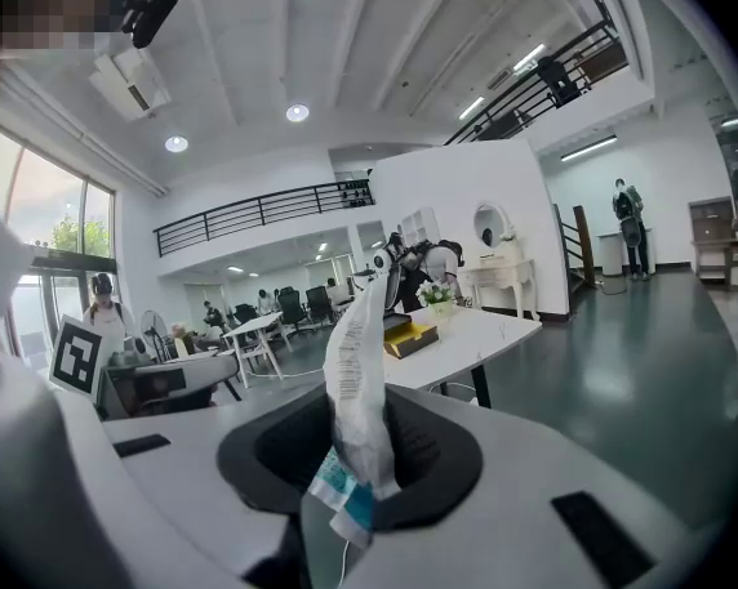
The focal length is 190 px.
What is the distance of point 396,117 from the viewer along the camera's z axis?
4.946 meters

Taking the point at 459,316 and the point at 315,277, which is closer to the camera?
the point at 459,316

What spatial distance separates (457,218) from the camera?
8.862ft

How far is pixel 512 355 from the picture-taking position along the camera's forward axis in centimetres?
158.0

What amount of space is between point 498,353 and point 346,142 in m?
6.167

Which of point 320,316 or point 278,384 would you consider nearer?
point 278,384

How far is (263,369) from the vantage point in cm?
261.2

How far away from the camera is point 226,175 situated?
377.7 centimetres

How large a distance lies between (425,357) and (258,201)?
519.1 cm

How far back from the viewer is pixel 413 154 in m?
2.966

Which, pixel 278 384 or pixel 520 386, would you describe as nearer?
pixel 520 386

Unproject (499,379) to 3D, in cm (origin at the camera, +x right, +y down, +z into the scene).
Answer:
(104.9, 67.9, 134.9)

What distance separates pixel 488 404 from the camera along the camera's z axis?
70.9 centimetres

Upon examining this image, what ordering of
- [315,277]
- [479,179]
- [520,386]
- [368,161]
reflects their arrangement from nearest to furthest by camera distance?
[520,386] < [479,179] < [368,161] < [315,277]

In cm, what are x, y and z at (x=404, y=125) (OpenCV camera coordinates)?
(122.6, -541.1, 505.5)

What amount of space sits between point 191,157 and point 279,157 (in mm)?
2494

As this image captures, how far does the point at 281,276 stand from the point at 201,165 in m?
4.754

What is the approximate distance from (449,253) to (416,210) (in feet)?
6.865

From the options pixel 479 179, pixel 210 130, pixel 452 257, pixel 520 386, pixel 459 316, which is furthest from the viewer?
pixel 210 130

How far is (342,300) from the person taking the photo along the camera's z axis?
4326 mm

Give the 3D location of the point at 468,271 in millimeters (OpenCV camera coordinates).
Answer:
(1303, -296, 2402)

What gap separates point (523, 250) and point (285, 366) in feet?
11.251

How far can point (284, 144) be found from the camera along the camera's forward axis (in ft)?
13.586
